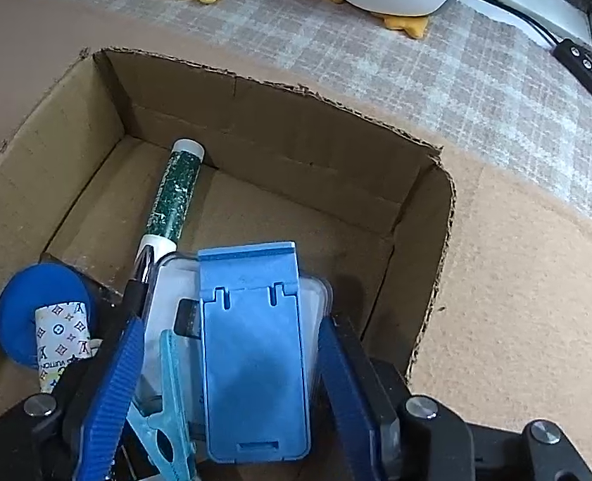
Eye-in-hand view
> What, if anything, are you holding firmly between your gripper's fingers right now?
Nothing appears to be gripped; the fingers are open on either side of the blue plastic stand.
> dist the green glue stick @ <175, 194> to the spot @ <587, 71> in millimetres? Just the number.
320
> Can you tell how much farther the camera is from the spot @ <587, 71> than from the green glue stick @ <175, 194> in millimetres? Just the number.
80
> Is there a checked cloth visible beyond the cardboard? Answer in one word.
Yes
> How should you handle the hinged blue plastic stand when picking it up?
Grip it gently by the sides of its wide flat part so the hinge isn't strained.
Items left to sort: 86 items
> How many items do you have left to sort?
86 items
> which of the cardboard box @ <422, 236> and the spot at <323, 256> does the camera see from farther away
spot at <323, 256>
